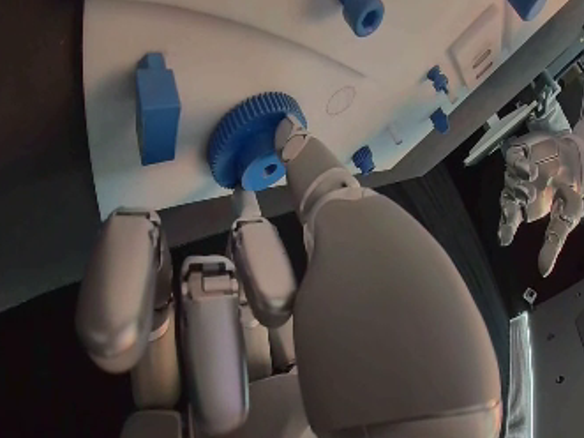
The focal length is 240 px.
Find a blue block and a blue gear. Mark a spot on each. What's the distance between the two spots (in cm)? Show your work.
Blue block: pixel (157, 105), depth ≈ 5.7 cm
Blue gear: pixel (253, 140), depth ≈ 11.7 cm
Difference in the image plane ≈ 1.7 cm
Depth difference = 11.7 − 5.7 = 6.0 cm
Straight-line distance = √(difference in the image plane² + depth difference²) = √(1.7² + 6.0²) = 6.2 cm
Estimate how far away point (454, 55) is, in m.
0.16
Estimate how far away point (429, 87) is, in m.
0.20
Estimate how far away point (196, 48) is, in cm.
7.1
